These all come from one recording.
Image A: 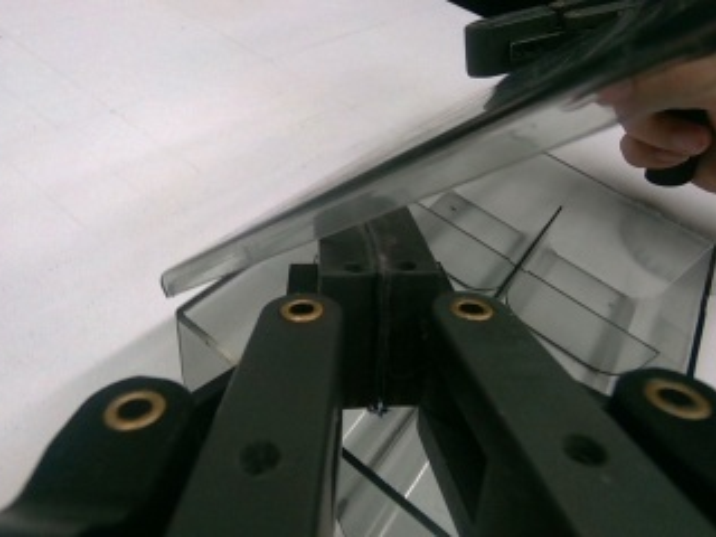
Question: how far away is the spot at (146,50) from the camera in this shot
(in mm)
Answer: I'd say 301 mm.

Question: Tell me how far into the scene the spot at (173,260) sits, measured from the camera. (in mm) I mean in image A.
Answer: About 191 mm.

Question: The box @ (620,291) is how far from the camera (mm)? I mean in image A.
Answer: Somewhere near 250 mm.

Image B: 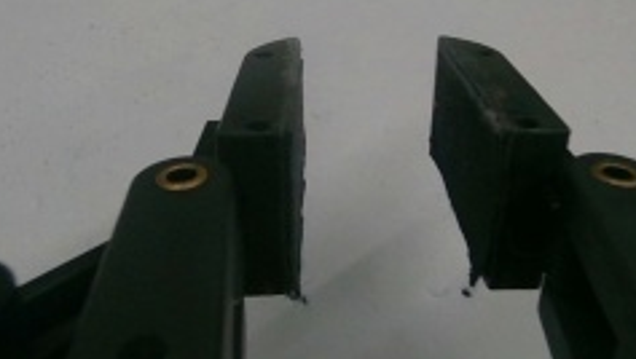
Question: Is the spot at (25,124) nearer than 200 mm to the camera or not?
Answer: Yep

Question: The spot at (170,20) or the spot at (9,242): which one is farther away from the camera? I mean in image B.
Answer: The spot at (170,20).

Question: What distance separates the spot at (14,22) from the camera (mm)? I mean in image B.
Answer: It's roughly 167 mm from the lens.

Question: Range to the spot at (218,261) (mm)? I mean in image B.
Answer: Around 63 mm.

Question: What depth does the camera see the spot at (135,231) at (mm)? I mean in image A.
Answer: 197 mm or so.

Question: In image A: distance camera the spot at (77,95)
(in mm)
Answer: 251 mm.

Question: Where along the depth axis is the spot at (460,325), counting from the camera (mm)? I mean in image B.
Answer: It's roughly 125 mm from the lens.

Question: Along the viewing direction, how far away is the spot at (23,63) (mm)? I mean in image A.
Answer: That's 258 mm.

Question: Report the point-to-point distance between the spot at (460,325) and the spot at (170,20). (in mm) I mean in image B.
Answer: About 118 mm.

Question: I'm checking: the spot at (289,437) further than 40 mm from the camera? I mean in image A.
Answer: Yep

